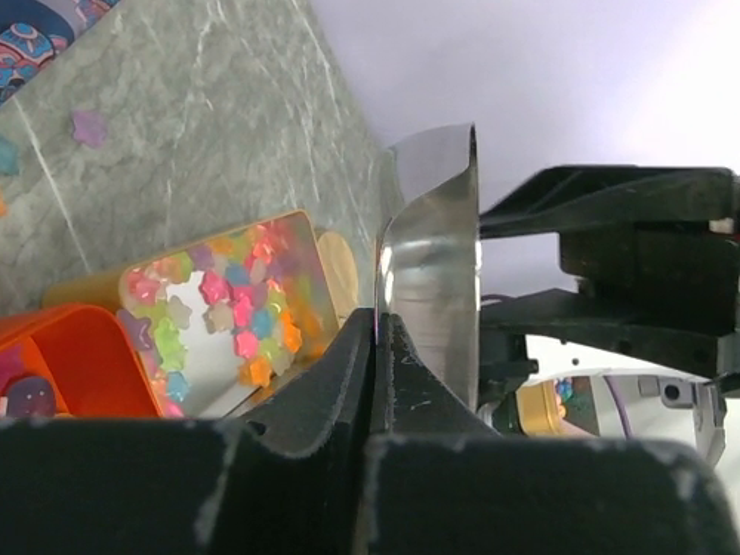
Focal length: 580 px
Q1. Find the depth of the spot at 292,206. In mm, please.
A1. ~513 mm

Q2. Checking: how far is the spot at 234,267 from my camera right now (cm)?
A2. ~40.6 cm

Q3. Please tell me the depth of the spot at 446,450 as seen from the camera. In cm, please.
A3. ~3.3 cm

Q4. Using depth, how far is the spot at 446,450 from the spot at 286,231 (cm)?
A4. ~41.8 cm

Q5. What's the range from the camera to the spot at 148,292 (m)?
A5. ~0.334 m

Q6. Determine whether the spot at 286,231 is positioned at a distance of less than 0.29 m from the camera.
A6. no

